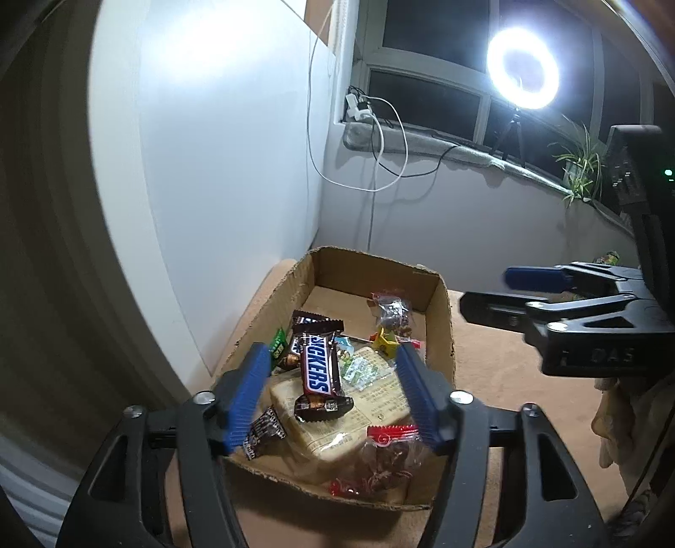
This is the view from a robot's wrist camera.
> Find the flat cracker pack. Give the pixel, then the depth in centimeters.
(371, 400), 18.5cm
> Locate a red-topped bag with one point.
(388, 455)
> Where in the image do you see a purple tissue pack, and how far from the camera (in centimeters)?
Purple tissue pack not found
